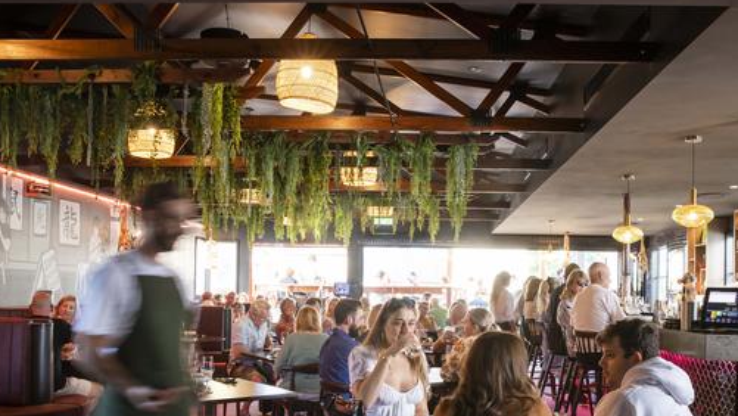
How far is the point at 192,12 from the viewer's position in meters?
7.90

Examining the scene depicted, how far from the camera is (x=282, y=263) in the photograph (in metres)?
21.9

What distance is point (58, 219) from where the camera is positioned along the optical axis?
11.8 m

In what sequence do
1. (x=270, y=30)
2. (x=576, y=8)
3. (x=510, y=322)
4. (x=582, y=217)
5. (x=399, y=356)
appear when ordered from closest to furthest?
(x=399, y=356) < (x=576, y=8) < (x=270, y=30) < (x=510, y=322) < (x=582, y=217)

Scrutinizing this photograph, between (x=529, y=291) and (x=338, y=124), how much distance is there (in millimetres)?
4577

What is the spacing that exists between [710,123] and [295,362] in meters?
4.17

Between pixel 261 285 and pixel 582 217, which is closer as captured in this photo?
pixel 582 217

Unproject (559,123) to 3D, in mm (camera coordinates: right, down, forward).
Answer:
(1887, -841, 8392)

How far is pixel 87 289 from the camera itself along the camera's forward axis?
2.84 meters

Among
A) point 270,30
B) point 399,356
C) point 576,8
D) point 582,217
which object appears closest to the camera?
point 399,356

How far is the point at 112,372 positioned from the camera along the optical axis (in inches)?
106

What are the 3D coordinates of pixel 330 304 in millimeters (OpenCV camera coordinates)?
(-514, 1300, 11435)

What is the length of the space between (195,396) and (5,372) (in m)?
4.43

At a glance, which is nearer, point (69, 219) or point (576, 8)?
point (576, 8)

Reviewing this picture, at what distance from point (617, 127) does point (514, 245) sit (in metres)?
13.8

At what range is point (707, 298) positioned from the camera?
629cm

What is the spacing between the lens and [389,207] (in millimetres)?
12649

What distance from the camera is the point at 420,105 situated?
10821 mm

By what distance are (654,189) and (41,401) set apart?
839cm

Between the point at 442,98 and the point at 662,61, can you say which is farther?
the point at 442,98

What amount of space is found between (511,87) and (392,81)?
4.55 feet

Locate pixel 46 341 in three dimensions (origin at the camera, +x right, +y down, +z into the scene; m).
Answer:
(-2.54, 1.05, 6.75)

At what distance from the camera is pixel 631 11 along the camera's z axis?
6592 mm
